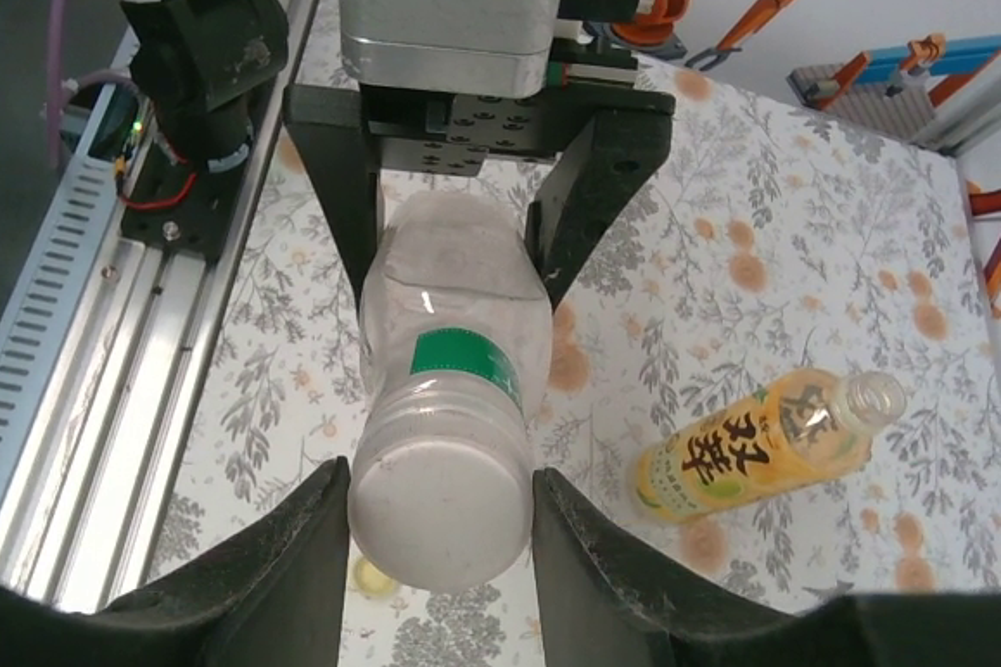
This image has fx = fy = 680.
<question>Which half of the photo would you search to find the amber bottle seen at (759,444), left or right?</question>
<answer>right</answer>
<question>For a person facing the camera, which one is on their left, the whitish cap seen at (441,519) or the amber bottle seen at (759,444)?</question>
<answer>the amber bottle</answer>
